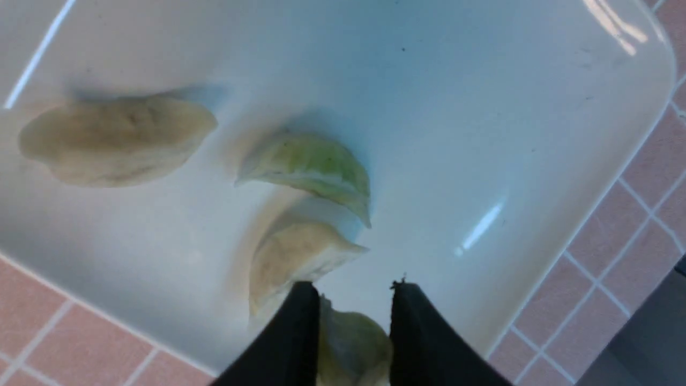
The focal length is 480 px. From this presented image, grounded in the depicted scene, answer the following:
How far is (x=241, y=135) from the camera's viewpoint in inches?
7.43

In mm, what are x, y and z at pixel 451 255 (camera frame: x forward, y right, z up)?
(221, 48, -26)

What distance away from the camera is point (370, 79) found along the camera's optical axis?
0.653 feet

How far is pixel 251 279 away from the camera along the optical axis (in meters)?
0.19

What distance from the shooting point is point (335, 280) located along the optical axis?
0.21 meters

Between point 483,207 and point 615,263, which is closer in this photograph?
point 483,207

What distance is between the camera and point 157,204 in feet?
0.60

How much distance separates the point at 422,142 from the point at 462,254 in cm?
5.6

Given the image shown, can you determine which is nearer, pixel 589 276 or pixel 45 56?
pixel 45 56

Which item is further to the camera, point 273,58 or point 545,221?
point 545,221

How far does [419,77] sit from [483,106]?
3.3cm

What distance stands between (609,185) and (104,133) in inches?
8.92

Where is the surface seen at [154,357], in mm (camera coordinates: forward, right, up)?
(197, -78, -64)

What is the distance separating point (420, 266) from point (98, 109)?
0.470 ft

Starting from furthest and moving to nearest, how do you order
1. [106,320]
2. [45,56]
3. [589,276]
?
[589,276] → [106,320] → [45,56]

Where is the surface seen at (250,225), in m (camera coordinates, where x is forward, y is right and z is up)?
(0.193, -0.038, -0.011)

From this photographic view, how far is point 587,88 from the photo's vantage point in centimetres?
22.4

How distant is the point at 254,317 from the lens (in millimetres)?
189

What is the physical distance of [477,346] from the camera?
22.6 centimetres

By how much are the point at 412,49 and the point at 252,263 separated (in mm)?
110

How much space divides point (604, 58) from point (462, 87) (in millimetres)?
70

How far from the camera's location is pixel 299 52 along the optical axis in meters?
0.19

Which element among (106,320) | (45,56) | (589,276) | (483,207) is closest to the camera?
(45,56)
